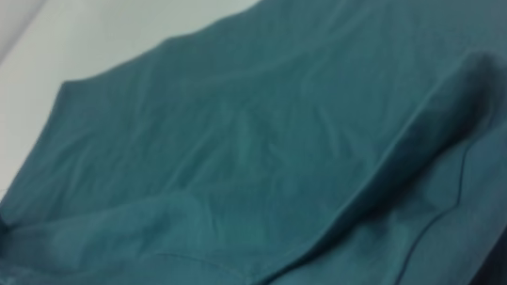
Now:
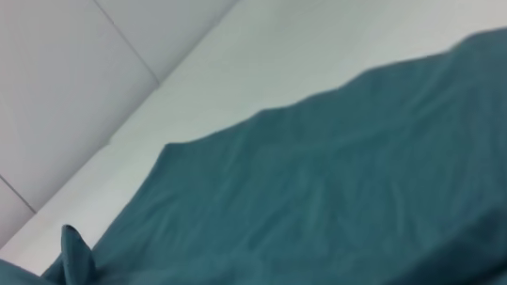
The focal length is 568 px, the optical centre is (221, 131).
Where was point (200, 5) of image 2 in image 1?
[1, 7]
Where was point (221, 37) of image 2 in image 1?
[30, 54]
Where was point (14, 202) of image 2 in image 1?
out of view
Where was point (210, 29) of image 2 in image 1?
[18, 36]
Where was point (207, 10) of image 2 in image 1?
[11, 13]
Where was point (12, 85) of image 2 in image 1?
out of view
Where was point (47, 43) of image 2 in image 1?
out of view
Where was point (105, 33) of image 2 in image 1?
out of view
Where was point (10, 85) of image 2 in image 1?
out of view
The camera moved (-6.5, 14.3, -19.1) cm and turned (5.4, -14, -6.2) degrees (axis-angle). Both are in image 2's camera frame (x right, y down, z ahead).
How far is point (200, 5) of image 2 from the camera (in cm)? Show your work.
Match in image 1: (1, 7)
Lens distortion: small
Corrected for the turn = (1, 7) rotated by (-5.4, 14, 6.2) degrees = (162, 54)
Shift in y = 54 - 5 = 49 px
Pixels from centre = 54 - 131 = -77 px
Depth = (focal length × move down - pixels from centre × move ahead) / shift = (568 × 14.3 - (-77) × (-19.1)) / 49 = (8122.4 - 1470.7) / 49 = 6651.7 / 49 = 135.7 cm
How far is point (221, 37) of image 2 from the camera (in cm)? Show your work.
Match in image 1: (30, 54)
Lens distortion: small
Corrected for the turn = (30, 54) rotated by (-5.4, 14, 6.2) degrees = (182, 99)
Shift in y = 99 - 37 = 62 px
Pixels from centre = 99 - 131 = -32 px
Depth = (focal length × move down - pixels from centre × move ahead) / shift = (568 × 14.3 - (-32) × (-19.1)) / 62 = (8122.4 - 611.2) / 62 = 7511.2 / 62 = 121.1 cm
